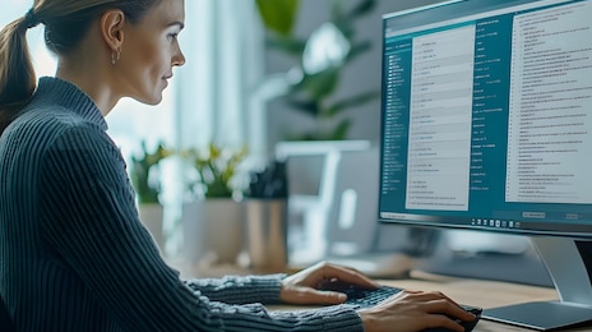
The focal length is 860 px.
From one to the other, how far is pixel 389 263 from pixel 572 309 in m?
0.57

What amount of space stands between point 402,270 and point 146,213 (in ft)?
2.14

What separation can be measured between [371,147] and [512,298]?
30.8 inches

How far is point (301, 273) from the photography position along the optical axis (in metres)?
1.42

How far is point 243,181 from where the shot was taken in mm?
2221

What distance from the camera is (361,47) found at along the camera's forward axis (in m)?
3.35

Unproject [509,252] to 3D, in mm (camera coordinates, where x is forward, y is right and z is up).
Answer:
(2216, 557, -224)

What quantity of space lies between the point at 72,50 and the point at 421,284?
767 millimetres

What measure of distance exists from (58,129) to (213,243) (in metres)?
0.98

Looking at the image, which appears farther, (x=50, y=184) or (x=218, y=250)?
(x=218, y=250)

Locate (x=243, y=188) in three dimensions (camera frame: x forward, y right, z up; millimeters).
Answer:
(2063, -127, -54)

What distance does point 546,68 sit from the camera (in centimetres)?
114

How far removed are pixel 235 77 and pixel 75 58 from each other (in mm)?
2167

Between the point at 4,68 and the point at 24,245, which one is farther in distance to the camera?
the point at 4,68

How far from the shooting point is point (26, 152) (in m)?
1.02

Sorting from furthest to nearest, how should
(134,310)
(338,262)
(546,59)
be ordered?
(338,262)
(546,59)
(134,310)

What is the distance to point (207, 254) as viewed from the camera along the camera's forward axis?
1.97m

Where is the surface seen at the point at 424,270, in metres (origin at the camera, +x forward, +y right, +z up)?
(1.78, 0.27, -0.22)

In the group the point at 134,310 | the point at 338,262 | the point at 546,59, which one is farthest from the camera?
the point at 338,262

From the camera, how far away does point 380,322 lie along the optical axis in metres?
1.04

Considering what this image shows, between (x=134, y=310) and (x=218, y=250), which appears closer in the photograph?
(x=134, y=310)

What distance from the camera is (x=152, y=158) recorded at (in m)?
2.04

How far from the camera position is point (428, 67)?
133cm
